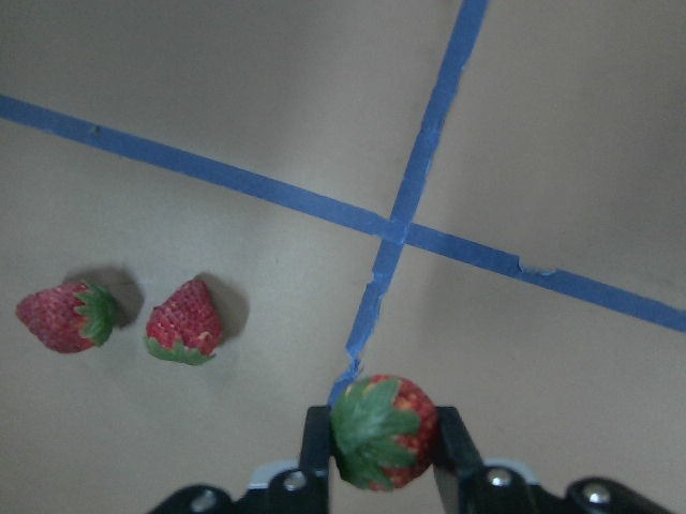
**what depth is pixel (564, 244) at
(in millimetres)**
Estimated at 211 mm.

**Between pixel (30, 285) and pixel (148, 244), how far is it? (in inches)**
roughly 2.5 in

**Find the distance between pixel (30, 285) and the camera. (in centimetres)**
Approximately 23.6 cm.

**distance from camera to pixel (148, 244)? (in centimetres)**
Maybe 22.6 cm.

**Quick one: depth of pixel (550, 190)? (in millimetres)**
It's 206 mm away.

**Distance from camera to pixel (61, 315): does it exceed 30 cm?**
No

